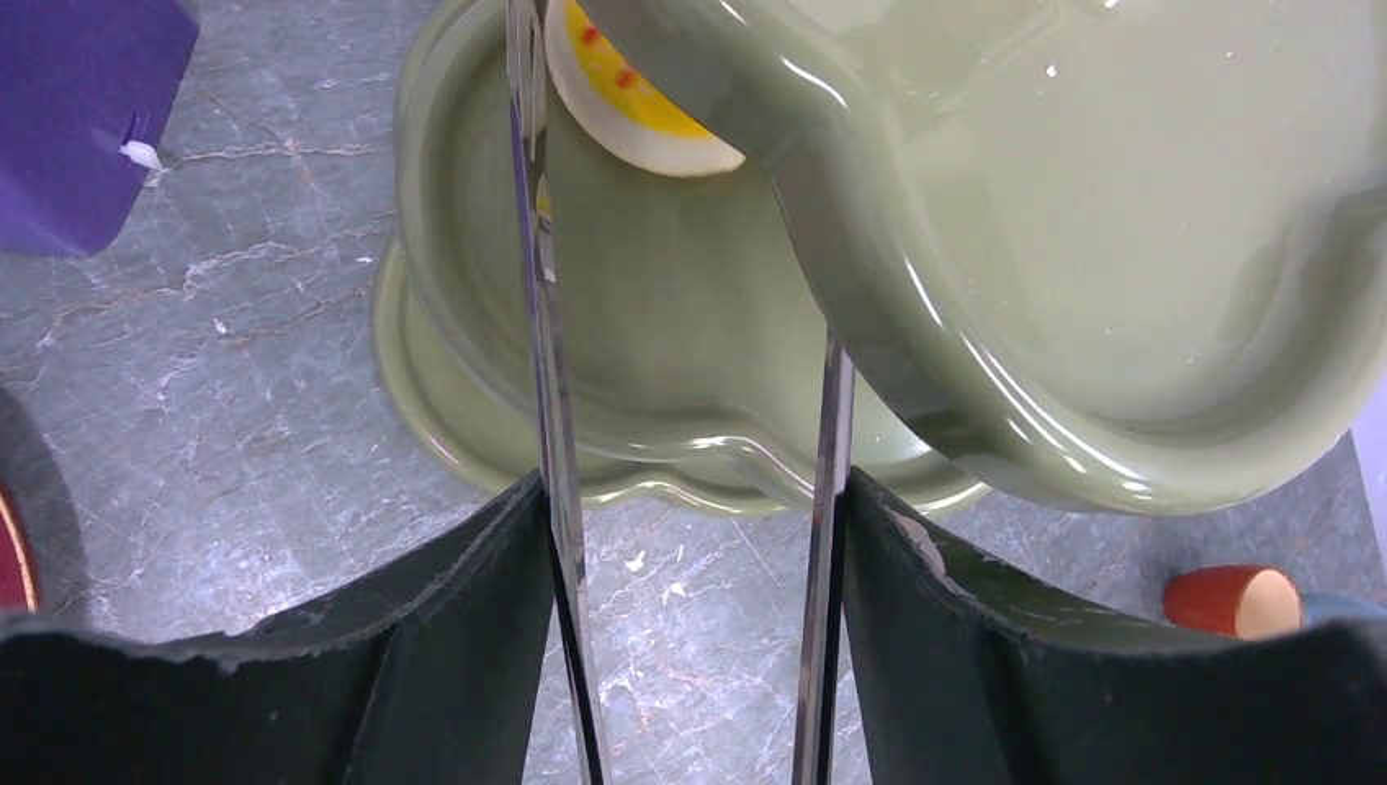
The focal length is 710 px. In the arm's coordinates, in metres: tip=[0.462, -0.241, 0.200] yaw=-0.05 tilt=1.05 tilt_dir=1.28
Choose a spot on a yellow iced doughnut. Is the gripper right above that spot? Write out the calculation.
Yellow iced doughnut: at (623, 113)
Where the gripper would land: (545, 482)
Error right in the image ≈ -0.011 m (measured parallel to the ground, though from here the point appears right of the landing spot)
Error up in the image ≈ 0.090 m
Image right, in the arm's axes = (cos(yaw), sin(yaw)) = (cos(-0.05), sin(-0.05)) = (0.999, -0.050)
Image up, in the arm's axes = (-sin(yaw), cos(yaw)) = (0.050, 0.999)
Move = error right × image right + error up × image up = -0.011 × (0.999, -0.050) + 0.090 × (0.050, 0.999) = (-0.006, 0.090) m
Target = tip + move = (0.462, -0.241) + (-0.006, 0.090) = (0.456, -0.151) m
Distance to move = √((-0.006)² + 0.090²) = 0.090 m
Lined up (within 0.02 m)? 0.090 ≥ 0.02, so no
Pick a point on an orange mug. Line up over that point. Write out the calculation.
Orange mug: at (1235, 601)
Where the gripper would land: (545, 482)
Error right in the image ≈ 0.404 m
Error up in the image ≈ -0.075 m
Image right, in the arm's axes = (cos(yaw), sin(yaw)) = (cos(-0.05), sin(-0.05)) = (0.999, -0.050)
Image up, in the arm's axes = (-sin(yaw), cos(yaw)) = (0.050, 0.999)
Move = error right × image right + error up × image up = 0.404 × (0.999, -0.050) + (-0.075) × (0.050, 0.999) = (0.400, -0.095) m
Target = tip + move = (0.462, -0.241) + (0.400, -0.095) = (0.862, -0.336) m
Distance to move = √(0.400² + (-0.095)²) = 0.411 m
Lined up to begin with (within 0.02 m)? 0.411 ≥ 0.02, so no
